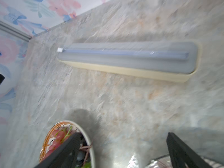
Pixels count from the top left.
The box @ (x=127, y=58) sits 5.6 in from the gripper's fingertips.
